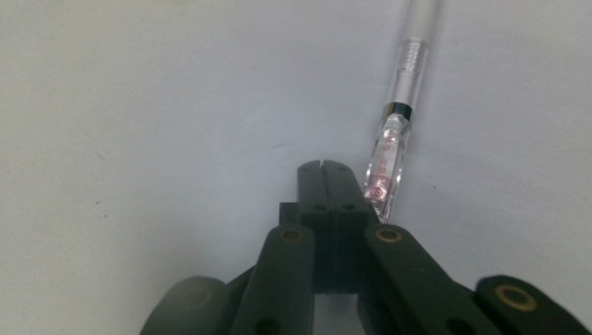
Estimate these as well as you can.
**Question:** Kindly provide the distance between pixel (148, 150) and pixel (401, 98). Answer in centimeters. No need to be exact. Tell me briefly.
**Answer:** Estimated: 11 centimetres.

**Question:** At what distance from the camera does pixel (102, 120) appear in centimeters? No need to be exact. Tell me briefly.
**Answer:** Estimated at 13 centimetres.

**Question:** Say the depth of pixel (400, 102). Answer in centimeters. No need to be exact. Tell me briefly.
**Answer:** It's 12 centimetres away.

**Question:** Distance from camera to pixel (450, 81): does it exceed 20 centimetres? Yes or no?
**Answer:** no

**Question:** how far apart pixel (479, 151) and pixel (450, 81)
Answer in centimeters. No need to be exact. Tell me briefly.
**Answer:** 3 centimetres

